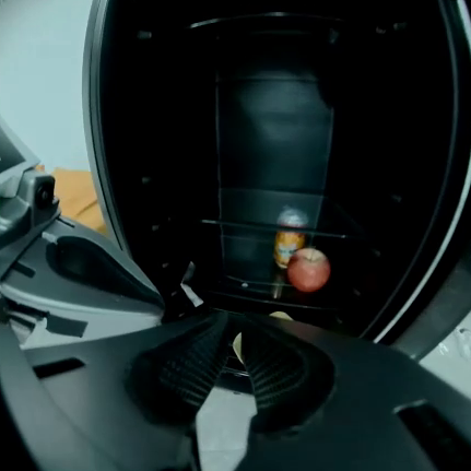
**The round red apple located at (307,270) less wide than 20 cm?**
yes

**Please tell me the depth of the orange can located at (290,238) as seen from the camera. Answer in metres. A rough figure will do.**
0.30 m

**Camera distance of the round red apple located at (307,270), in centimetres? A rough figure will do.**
25 cm

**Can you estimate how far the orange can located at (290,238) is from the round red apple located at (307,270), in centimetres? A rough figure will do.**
7 cm

